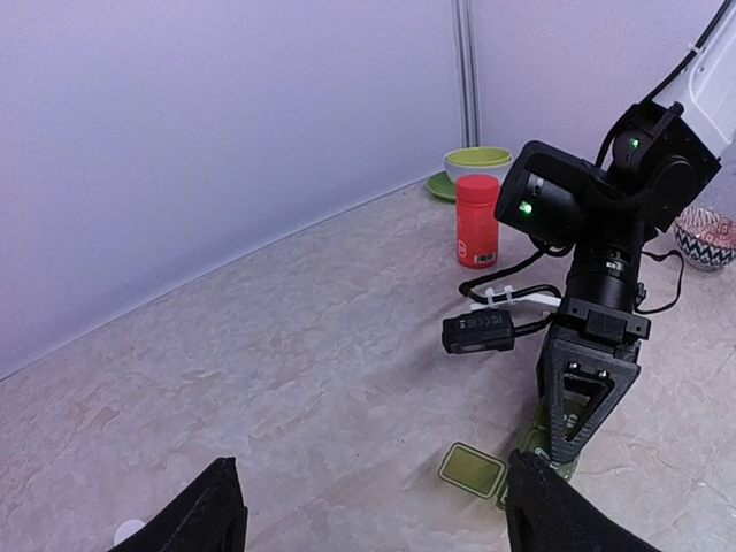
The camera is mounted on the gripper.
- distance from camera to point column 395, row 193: 74 centimetres
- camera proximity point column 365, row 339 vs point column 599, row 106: Point column 365, row 339
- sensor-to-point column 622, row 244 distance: 26 centimetres
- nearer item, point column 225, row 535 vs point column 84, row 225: Point column 225, row 535
